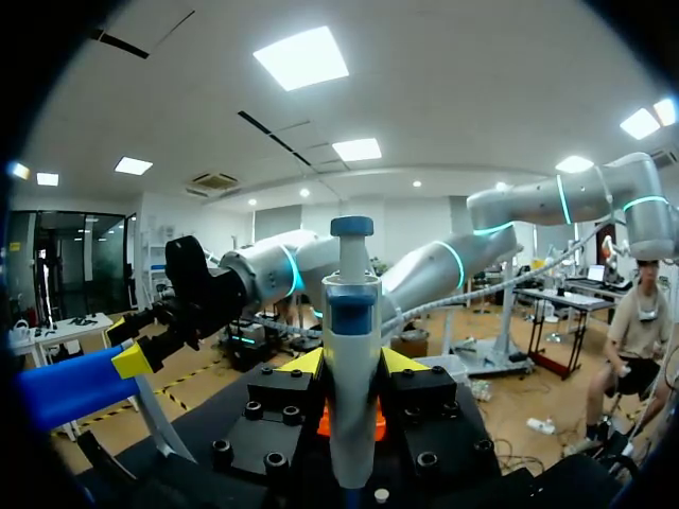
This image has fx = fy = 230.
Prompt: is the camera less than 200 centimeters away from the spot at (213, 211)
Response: No.

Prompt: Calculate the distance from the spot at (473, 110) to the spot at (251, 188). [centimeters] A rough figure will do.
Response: About 410 centimeters.

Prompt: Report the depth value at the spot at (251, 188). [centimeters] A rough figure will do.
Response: About 411 centimeters.

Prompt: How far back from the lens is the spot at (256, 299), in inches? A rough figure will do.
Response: About 11 inches.

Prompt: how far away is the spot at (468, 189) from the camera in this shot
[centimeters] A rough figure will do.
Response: About 422 centimeters.

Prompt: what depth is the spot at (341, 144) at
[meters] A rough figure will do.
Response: About 2.67 meters.

